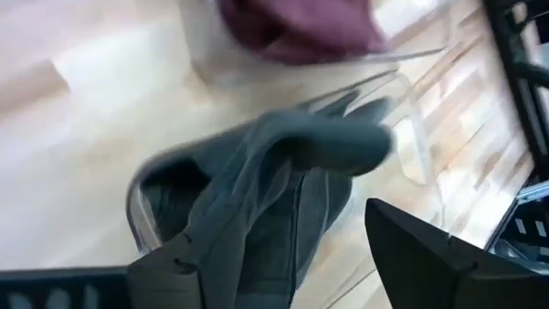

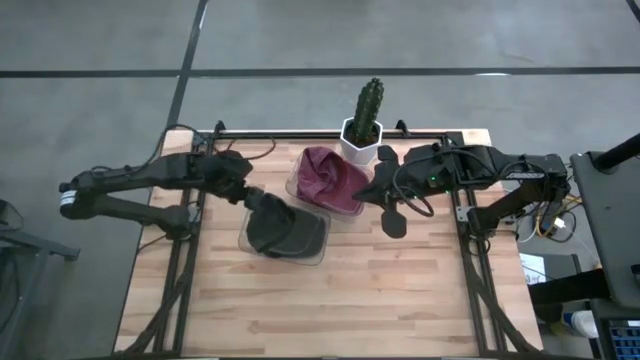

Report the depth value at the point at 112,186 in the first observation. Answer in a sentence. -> The depth is 25.4 centimeters.
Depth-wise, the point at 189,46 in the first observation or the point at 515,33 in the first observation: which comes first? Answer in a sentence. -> That would be the point at 189,46 in the first observation.
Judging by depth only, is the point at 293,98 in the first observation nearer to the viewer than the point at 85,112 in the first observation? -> no
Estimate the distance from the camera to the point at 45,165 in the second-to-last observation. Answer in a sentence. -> It's roughly 23.3 centimeters from the lens.
